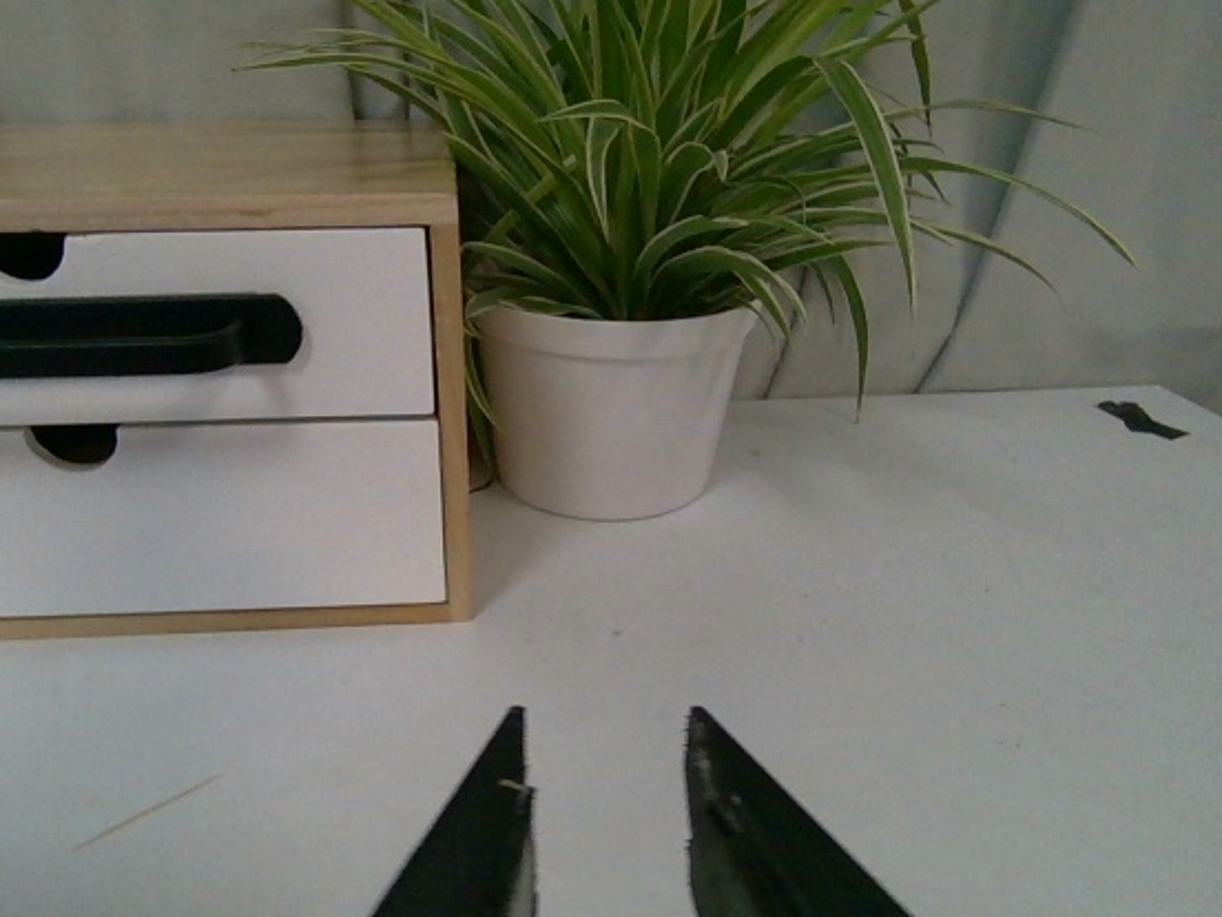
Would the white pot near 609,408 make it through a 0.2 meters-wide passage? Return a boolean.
true

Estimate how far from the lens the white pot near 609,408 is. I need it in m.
0.491 meters

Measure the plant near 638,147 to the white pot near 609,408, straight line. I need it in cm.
13.7 centimeters

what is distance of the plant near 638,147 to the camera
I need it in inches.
16.3 inches

